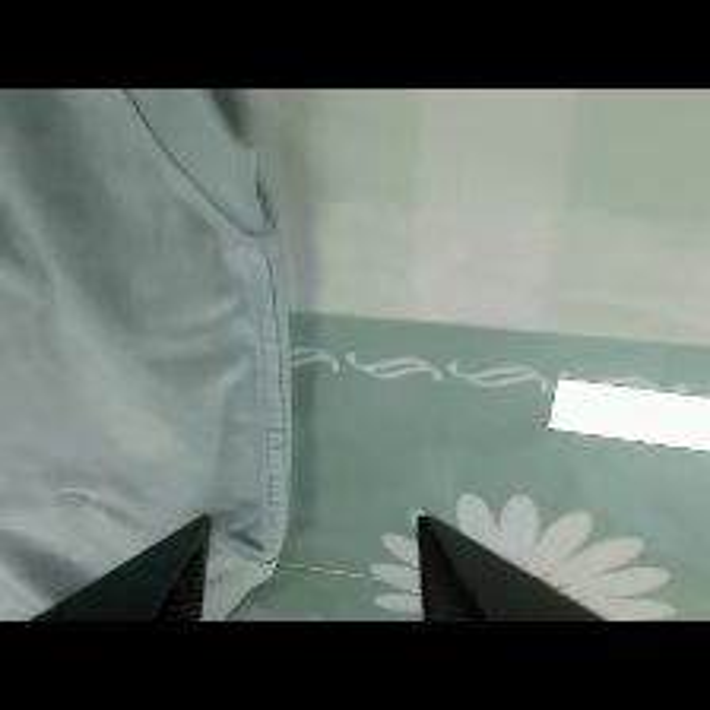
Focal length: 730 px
distant one of pixel (397, 575), pixel (226, 255) ... pixel (397, 575)
range offset pixel (673, 518) behind pixel (255, 163) (centimeters) ... 4
Euclidean distance pixel (673, 518) to pixel (255, 163) (centimeters) ... 20
farthest of pixel (251, 182) and pixel (36, 492) ... pixel (36, 492)
pixel (347, 489) observed depth (centimeters) ... 30
3D distance between pixel (347, 489) and pixel (397, 575) (centimeters) ... 5
est. distance pixel (36, 492) to pixel (226, 255) (centimeters) ... 18
